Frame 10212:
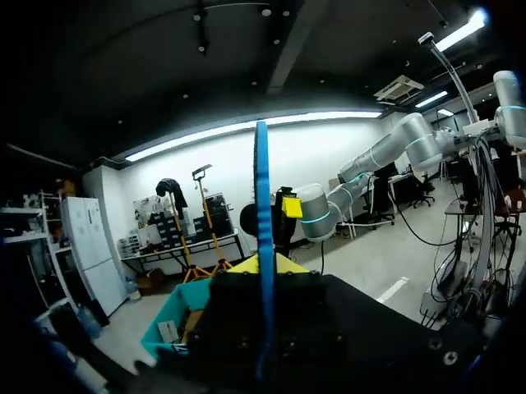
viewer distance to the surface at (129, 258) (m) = 2.29
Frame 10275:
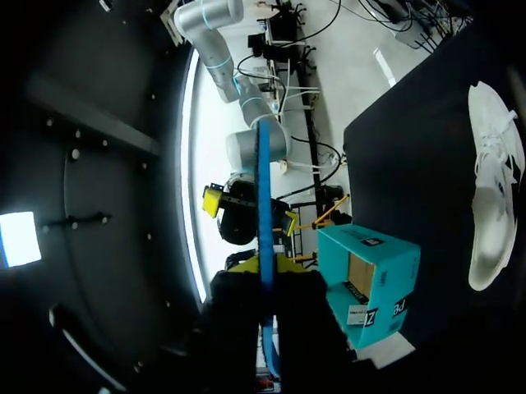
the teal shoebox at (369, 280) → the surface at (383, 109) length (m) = 0.57
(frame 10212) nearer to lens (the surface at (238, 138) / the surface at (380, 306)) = surface at (380, 306)
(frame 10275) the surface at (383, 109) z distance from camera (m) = 0.37
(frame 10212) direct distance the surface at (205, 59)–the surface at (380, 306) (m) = 3.22
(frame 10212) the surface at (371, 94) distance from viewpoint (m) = 3.53
